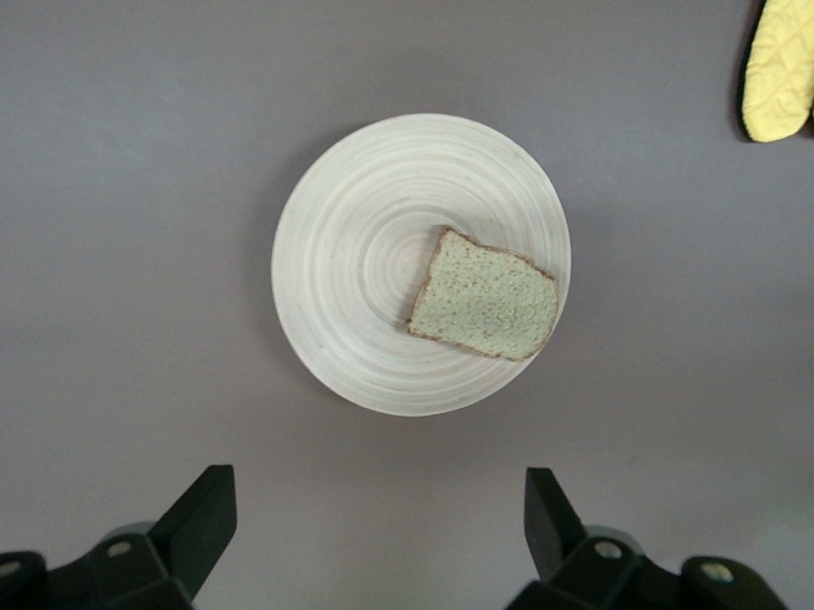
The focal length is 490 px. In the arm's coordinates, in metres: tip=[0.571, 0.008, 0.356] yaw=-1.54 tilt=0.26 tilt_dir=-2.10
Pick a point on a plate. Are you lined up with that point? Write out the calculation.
Plate: at (363, 219)
Where the gripper would land: (323, 299)
Offset right in the image ≈ 0.042 m
Offset up in the image ≈ 0.078 m
Image right, in the arm's axes = (cos(yaw), sin(yaw)) = (cos(-1.54), sin(-1.54)) = (0.031, -1.000)
Image up, in the arm's axes = (-sin(yaw), cos(yaw)) = (1.000, 0.031)
Move = offset right × image right + offset up × image up = 0.042 × (0.031, -1.000) + 0.078 × (1.000, 0.031) = (0.079, -0.040) m
New position = tip + move = (0.571, 0.008) + (0.079, -0.040) = (0.650, -0.032) m
Distance to move = √(0.079² + (-0.040)²) = 0.089 m
Lined up (within 0.02 m)? 0.089 ≥ 0.02, so no
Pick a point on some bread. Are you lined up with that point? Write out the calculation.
Bread: at (485, 301)
Where the gripper would land: (323, 299)
Offset right in the image ≈ 0.163 m
Offset up in the image ≈ -0.009 m
Image right, in the arm's axes = (cos(yaw), sin(yaw)) = (cos(-1.54), sin(-1.54)) = (0.031, -1.000)
Image up, in the arm's axes = (-sin(yaw), cos(yaw)) = (1.000, 0.031)
Move = offset right × image right + offset up × image up = 0.163 × (0.031, -1.000) + (-0.009) × (1.000, 0.031) = (-0.004, -0.163) m
New position = tip + move = (0.571, 0.008) + (-0.004, -0.163) = (0.567, -0.155) m
Distance to move = √((-0.004)² + (-0.163)²) = 0.163 m
Lined up (within 0.02 m)? 0.163 ≥ 0.02, so no
